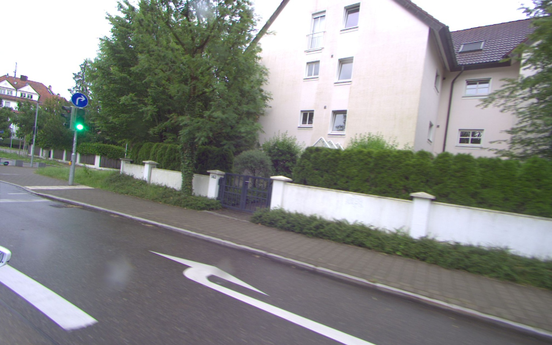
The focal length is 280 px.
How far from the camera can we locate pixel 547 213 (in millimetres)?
5945

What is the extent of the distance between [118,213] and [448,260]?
798cm

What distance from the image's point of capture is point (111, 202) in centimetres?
896

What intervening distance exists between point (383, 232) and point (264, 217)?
10.5ft

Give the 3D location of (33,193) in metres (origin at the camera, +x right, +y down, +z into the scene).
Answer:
(-8.14, 0.43, 9.49)

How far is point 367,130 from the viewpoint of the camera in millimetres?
13879

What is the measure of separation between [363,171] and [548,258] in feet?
13.6

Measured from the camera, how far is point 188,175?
1002cm

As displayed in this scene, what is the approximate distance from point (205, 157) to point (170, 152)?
217 cm

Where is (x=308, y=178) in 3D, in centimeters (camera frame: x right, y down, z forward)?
(95, -5, 865)

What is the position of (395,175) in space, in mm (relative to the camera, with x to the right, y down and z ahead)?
(3101, -128, 7460)

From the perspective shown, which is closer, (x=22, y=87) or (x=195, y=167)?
(x=195, y=167)

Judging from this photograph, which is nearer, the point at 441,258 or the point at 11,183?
the point at 441,258

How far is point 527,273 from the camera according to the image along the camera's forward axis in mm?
5263

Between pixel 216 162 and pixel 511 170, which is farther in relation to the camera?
pixel 216 162

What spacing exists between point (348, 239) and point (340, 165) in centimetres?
228

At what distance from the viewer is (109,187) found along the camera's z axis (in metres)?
12.6

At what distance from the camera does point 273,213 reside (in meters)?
8.17

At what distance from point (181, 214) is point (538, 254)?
849cm

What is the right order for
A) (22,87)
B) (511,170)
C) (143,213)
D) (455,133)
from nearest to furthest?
(511,170) < (143,213) < (455,133) < (22,87)

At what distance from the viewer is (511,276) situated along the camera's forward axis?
5314mm

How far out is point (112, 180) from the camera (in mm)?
13327

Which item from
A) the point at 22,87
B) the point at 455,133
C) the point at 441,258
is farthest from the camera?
the point at 22,87
